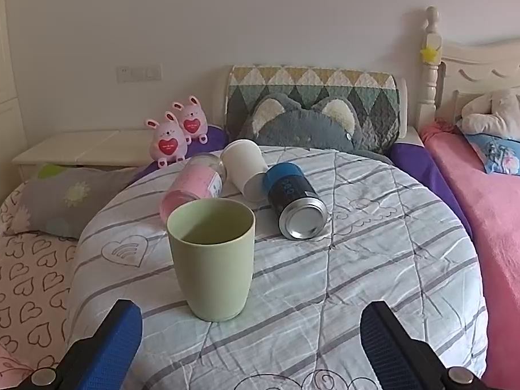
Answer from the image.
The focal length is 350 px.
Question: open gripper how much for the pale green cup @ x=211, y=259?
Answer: Approx. 7.0cm

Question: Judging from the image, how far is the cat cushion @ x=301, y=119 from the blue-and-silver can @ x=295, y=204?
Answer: Approx. 80.1cm

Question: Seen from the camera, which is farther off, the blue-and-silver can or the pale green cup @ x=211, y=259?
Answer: The blue-and-silver can

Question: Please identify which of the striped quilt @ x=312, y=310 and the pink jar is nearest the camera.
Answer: The striped quilt

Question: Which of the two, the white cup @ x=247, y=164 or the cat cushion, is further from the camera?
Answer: The cat cushion

